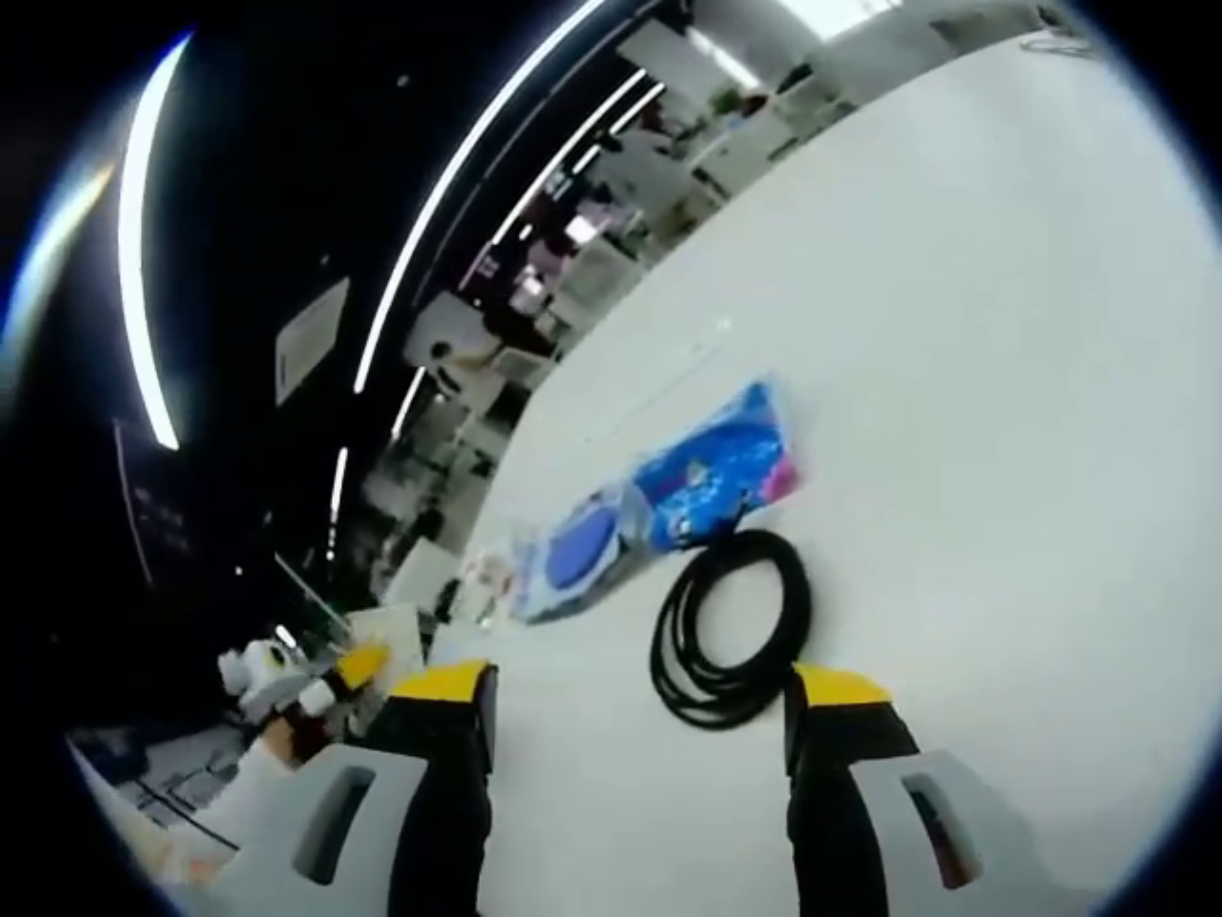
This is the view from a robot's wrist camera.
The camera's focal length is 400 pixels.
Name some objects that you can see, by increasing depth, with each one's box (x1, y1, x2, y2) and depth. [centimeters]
coiled black cable: [649, 523, 813, 730]; 19.8 cm
blue plastic packet: [630, 380, 798, 552]; 26.9 cm

